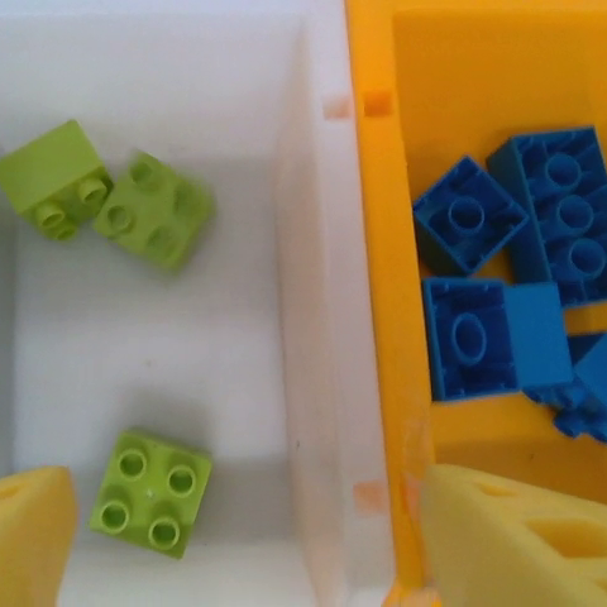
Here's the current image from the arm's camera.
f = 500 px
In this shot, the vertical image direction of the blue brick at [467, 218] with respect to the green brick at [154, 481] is up.
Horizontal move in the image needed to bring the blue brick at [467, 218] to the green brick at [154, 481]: left.
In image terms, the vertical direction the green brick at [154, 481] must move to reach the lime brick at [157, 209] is up.
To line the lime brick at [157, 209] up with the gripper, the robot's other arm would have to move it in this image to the right.
